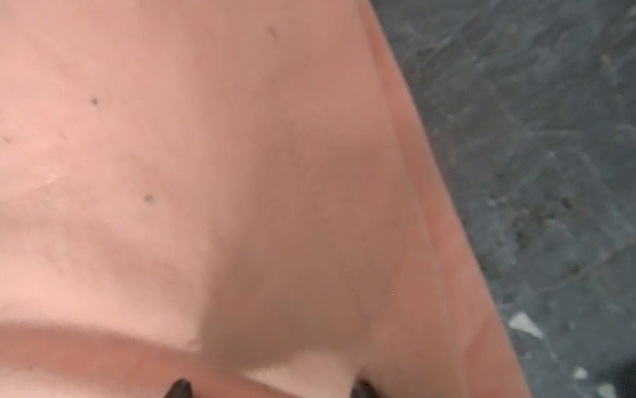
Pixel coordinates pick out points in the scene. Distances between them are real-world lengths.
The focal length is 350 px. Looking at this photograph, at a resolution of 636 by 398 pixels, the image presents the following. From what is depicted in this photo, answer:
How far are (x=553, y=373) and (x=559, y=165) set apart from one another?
0.047 metres

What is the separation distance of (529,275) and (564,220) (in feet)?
0.045

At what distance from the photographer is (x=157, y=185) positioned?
8.9 centimetres

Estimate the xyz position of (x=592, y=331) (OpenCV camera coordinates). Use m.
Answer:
(0.062, 0.029, 0.091)

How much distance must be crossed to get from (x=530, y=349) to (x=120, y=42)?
0.123m

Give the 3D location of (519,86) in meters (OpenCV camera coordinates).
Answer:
(0.042, -0.022, 0.081)

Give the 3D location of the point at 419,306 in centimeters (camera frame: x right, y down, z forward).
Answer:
(2.5, 2.5, 9.3)

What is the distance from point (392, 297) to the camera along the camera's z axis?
93 mm

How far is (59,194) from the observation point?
0.088 metres

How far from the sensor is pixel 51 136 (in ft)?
0.281

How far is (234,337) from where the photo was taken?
9.8cm

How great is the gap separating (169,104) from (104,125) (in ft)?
0.061

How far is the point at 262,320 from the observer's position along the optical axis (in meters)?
0.097

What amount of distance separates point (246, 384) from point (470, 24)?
0.102 metres

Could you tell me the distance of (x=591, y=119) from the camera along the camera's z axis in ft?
0.268

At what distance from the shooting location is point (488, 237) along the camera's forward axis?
0.289ft

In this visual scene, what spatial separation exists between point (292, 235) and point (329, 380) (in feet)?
0.130

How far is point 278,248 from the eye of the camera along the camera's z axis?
0.092 meters
